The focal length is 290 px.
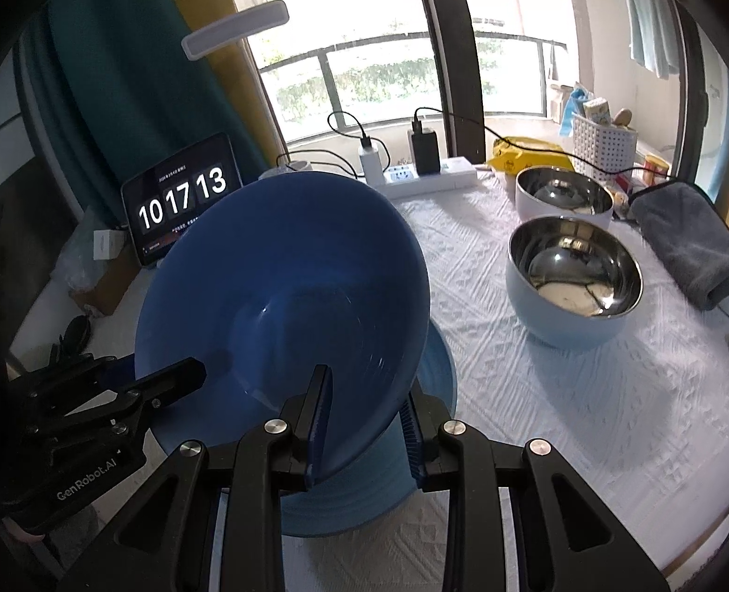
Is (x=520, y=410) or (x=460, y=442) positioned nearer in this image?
(x=460, y=442)

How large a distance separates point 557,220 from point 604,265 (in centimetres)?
5.8

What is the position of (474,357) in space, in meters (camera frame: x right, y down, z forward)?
(0.087, 0.049, 0.213)

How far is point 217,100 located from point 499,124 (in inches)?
69.66

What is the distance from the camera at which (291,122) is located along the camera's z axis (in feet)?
5.466

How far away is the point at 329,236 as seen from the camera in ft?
0.570

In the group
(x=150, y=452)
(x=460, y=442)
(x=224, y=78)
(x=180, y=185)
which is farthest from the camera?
(x=180, y=185)

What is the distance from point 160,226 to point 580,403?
621 millimetres

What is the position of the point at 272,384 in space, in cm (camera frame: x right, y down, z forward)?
(-6.0, 5.8, 17.5)

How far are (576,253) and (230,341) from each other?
0.928 feet

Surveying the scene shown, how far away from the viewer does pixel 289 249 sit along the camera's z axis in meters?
0.186

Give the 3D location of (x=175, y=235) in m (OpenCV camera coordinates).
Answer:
(-0.334, -0.107, 0.422)

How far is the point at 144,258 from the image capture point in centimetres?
41.6

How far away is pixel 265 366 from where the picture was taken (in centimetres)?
18.2

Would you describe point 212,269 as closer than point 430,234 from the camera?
Yes

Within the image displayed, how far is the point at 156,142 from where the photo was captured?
14.94 inches

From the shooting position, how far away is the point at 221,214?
165 mm

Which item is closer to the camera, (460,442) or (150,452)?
(460,442)

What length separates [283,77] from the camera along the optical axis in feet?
4.636

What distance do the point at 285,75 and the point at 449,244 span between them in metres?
1.851

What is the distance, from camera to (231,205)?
165mm

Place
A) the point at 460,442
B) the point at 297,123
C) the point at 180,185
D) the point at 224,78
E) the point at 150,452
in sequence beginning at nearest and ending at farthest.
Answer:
the point at 460,442 < the point at 150,452 < the point at 224,78 < the point at 180,185 < the point at 297,123

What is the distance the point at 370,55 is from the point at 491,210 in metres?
1.718
